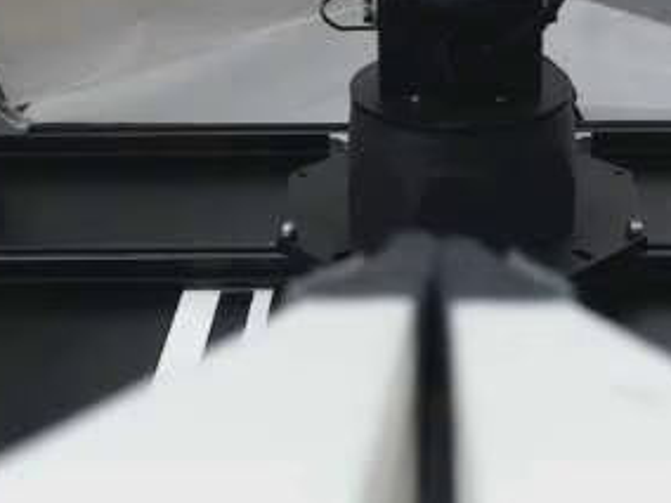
Seen from the camera, pixel 183,98 lies at a depth of 98.9 cm.
Of pixel 197,277 and pixel 237,64, the lower depth value goes to pixel 197,277.
Of pixel 98,178 and pixel 650,282, the one farther from the camera is pixel 98,178.
